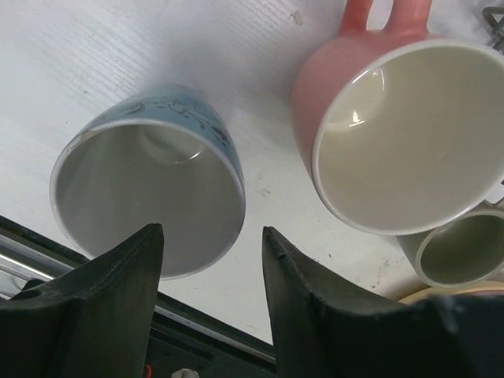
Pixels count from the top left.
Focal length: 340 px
Query: Suppose someone nudged the blue flowered mug closer to the gripper. In the camera's view, would it shift right or left?
Result: Right.
Query: If the grey-green cup at pixel x=457, y=253 stays put and the blue flowered mug is nudged sideways toward it, is the blue flowered mug nudged left or right?
Result: Right.
Query: If you had to nudge the pink cup at pixel x=412, y=105 into the gripper's reach, which direction, left or right, in the camera frame would you nudge it?
Result: Left.
Query: Which is safer from a crop that removes the bottom part of the photo, the blue flowered mug or the grey-green cup at pixel x=457, y=253?
Result: The blue flowered mug.
